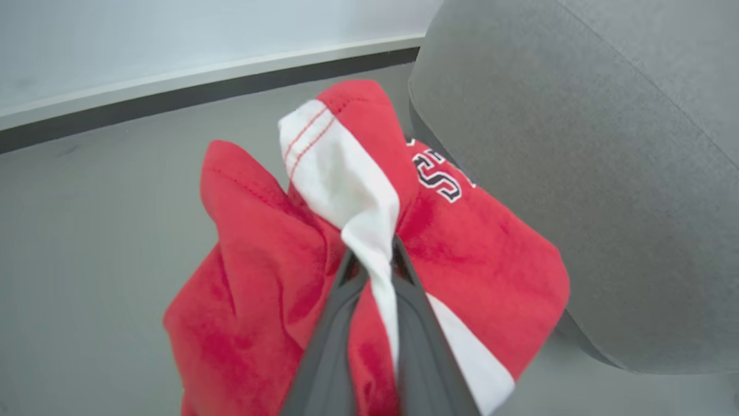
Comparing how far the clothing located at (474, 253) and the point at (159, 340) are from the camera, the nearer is the clothing located at (474, 253).
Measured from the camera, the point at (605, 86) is 26.4 cm away.
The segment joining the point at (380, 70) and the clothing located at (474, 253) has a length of 70.3 cm.
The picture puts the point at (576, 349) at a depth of 46.5 cm.
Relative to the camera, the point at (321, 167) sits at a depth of 10.2 cm.
